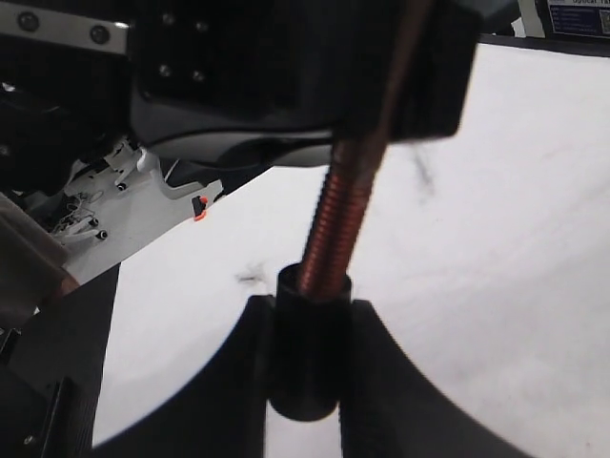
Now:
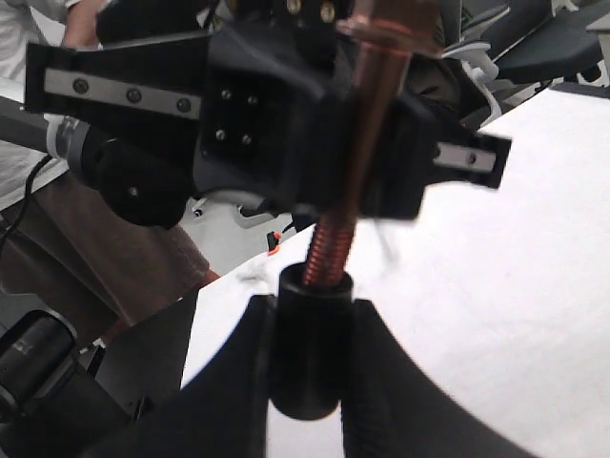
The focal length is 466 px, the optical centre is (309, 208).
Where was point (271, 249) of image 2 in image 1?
[197, 214]
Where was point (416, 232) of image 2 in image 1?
hidden
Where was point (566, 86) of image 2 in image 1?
[487, 38]
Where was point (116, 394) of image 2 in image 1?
[33, 380]
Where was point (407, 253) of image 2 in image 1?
hidden
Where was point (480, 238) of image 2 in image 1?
[409, 187]
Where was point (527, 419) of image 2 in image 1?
[460, 357]
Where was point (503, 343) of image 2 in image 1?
[434, 286]
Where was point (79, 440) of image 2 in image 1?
out of view
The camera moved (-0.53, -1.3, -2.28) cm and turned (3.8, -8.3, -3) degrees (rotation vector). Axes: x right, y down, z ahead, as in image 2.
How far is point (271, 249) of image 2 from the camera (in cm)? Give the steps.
Same point in image 1: (197, 214)
Lens distortion: small
With the camera's turn undone = (197, 214) rotated by (-3.8, 8.3, 3) degrees = (265, 241)
Disparity in y = 241 - 249 = -8 px, too small to triangulate
Depth ~ 72.3 cm
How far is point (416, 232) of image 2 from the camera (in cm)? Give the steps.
Same point in image 1: hidden, so can't triangulate
Depth ~ 54.4 cm
